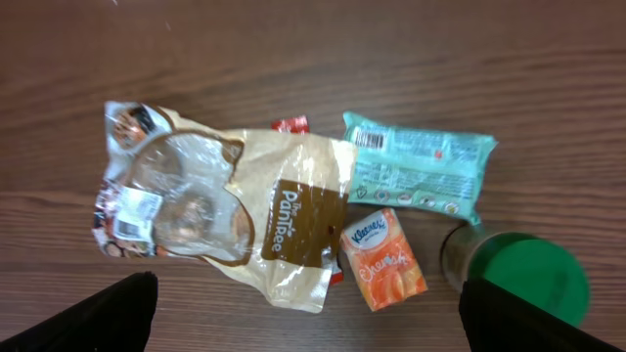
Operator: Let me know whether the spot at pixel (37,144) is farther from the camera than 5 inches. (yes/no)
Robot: Yes
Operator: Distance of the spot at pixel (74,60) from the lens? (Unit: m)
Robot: 0.321 meters
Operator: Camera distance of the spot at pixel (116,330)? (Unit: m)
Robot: 0.077 meters
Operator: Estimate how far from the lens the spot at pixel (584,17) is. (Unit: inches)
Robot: 11.0 inches
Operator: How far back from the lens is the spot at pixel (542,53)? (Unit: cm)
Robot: 28.2 centimeters
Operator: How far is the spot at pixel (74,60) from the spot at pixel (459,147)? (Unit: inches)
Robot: 15.0 inches
